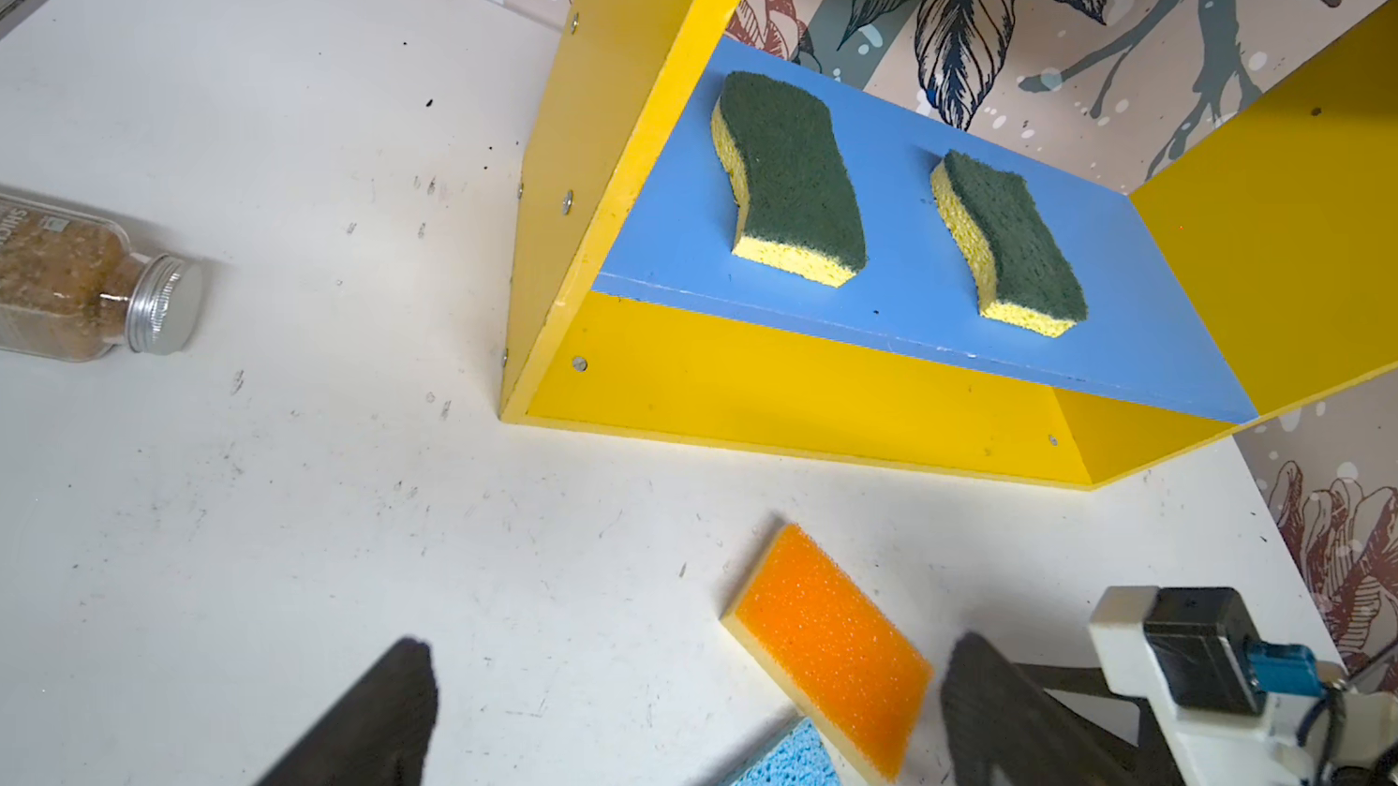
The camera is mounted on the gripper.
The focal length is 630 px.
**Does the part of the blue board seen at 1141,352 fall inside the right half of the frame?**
yes

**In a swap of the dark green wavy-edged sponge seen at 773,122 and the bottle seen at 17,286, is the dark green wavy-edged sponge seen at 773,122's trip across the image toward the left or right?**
left

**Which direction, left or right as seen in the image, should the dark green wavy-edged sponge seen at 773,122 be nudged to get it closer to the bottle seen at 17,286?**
left

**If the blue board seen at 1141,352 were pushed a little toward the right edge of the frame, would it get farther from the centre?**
yes

